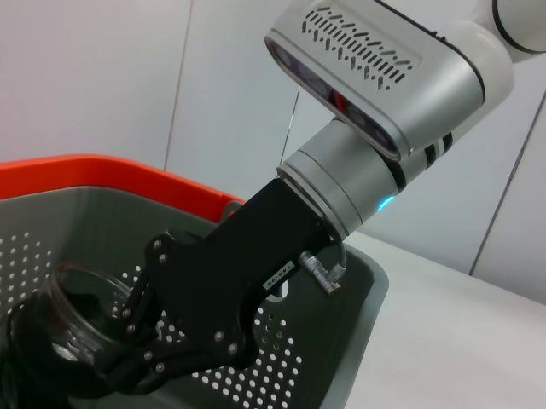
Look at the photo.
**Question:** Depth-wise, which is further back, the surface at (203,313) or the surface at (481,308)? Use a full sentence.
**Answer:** Measured from the camera, the farther of the surface at (203,313) and the surface at (481,308) is the surface at (481,308).

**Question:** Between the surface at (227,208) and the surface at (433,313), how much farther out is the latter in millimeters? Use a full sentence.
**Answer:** The depth of the surface at (433,313) minus the depth of the surface at (227,208) comes out to 325 millimeters.

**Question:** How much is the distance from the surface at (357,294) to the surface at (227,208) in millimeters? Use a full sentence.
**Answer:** The surface at (227,208) lies at a distance from the surface at (357,294) of about 118 millimeters.

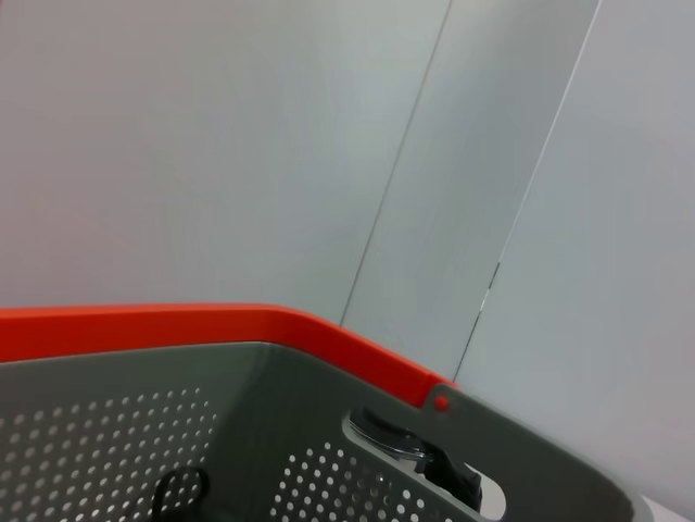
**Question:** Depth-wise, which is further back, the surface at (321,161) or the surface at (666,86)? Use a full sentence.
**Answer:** Measured from the camera, the farther of the surface at (321,161) and the surface at (666,86) is the surface at (666,86).

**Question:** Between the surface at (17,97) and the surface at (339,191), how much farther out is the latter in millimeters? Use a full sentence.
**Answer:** The depth of the surface at (339,191) minus the depth of the surface at (17,97) comes out to 247 millimeters.

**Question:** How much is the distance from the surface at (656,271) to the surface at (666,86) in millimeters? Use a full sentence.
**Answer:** The surface at (666,86) lies at a distance from the surface at (656,271) of about 236 millimeters.

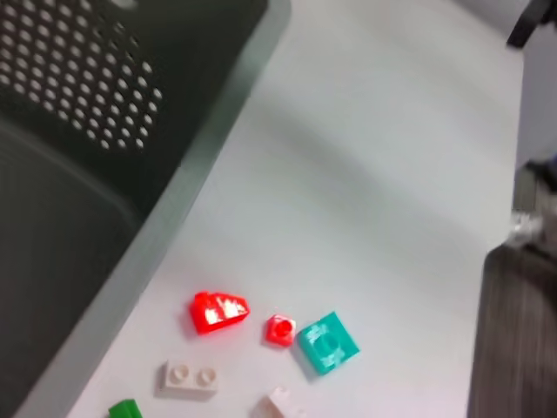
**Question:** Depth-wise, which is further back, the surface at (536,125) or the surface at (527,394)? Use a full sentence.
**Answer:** Measured from the camera, the farther of the surface at (536,125) and the surface at (527,394) is the surface at (527,394).

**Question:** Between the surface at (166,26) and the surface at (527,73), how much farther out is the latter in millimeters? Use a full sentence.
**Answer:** The depth of the surface at (527,73) minus the depth of the surface at (166,26) comes out to 570 millimeters.

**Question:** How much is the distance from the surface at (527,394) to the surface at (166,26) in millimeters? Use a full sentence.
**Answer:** The surface at (166,26) lies at a distance from the surface at (527,394) of about 1586 millimeters.

